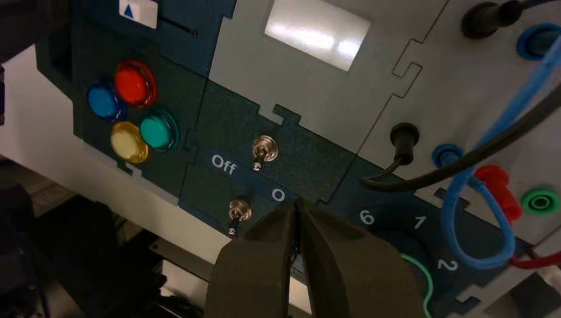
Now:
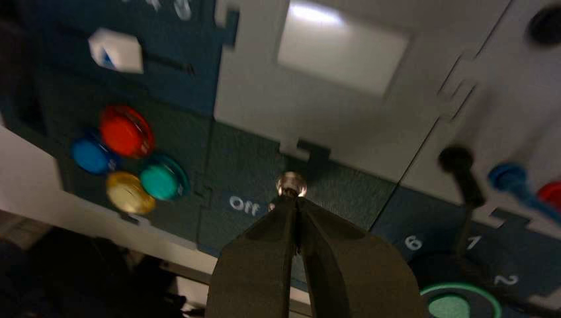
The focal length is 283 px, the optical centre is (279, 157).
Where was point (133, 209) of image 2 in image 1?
[130, 157]
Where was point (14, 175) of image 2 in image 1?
[36, 132]
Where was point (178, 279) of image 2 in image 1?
[165, 263]
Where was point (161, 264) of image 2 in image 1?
[150, 245]
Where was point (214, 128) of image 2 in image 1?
[207, 88]
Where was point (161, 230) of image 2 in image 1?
[150, 183]
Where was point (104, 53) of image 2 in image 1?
[128, 8]
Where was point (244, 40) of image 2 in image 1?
[240, 13]
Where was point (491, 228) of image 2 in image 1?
[435, 207]
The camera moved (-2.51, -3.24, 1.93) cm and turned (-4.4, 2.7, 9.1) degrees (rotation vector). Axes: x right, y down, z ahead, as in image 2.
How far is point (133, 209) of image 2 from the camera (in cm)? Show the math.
In image 1: (130, 157)
Lens distortion: small
Corrected for the turn = (130, 157) rotated by (4.4, -2.7, -9.1) degrees = (113, 160)
Parallax in y = 160 - 209 = -49 px
Pixels from centre = 160 - 157 = 3 px
Depth = (focal length * move down - pixels from centre * move ahead) / parallax = (283 * (-3.24) - 3 * 1.93) / (-49) = (-916.92 - 5.79) / (-49) = -922.71 / (-49) = 18.8 cm
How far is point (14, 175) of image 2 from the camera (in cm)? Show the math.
In image 1: (36, 132)
Lens distortion: small
Corrected for the turn = (36, 132) rotated by (4.4, -2.7, -9.1) degrees = (8, 150)
Parallax in y = 150 - 175 = -25 px
Pixels from centre = 150 - 157 = -7 px
Depth = (focal length * move down - pixels from centre * move ahead) / parallax = (283 * (-3.24) - (-7) * 1.93) / (-25) = (-916.92 - (-13.51)) / (-25) = -903.41 / (-25) = 36.1 cm
